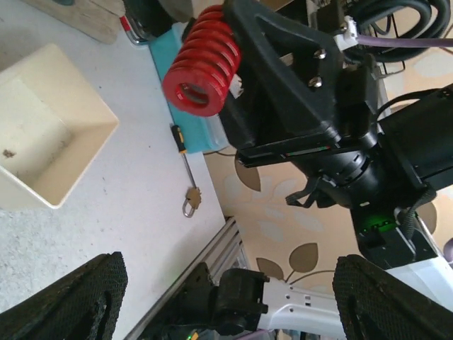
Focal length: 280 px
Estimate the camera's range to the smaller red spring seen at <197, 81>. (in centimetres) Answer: I'd estimate 13.0 centimetres.
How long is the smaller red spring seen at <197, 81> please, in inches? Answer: About 1.9 inches.
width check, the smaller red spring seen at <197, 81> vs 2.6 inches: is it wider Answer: nope
